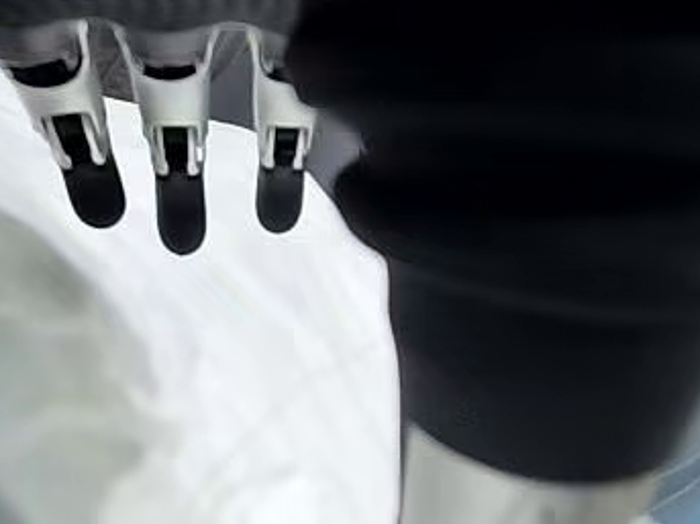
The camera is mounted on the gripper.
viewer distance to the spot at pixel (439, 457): 7 cm
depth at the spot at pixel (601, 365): 6 cm
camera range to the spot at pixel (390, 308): 7 cm
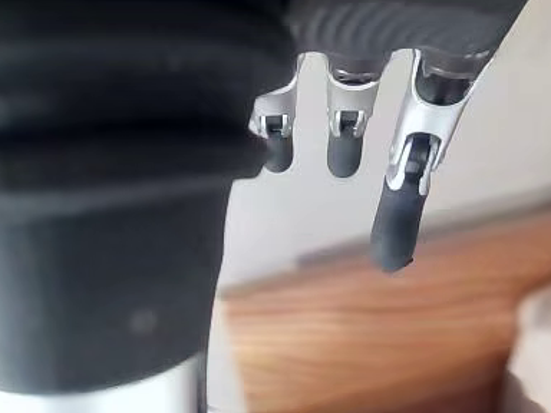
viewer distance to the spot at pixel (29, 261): 5 cm
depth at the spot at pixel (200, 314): 6 cm
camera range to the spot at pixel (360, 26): 8 cm
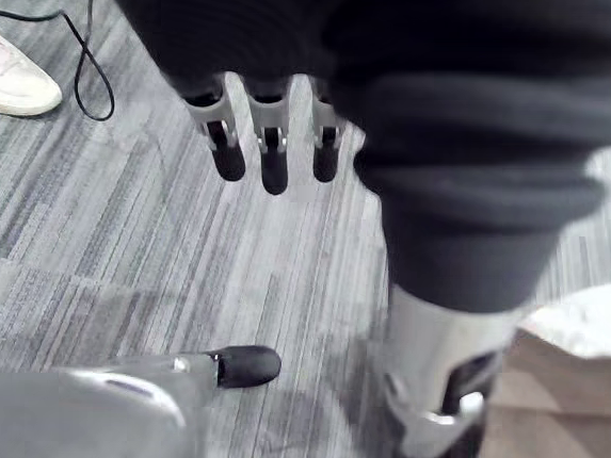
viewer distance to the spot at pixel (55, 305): 50 cm
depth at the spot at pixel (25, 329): 48 cm
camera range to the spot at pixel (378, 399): 58 cm
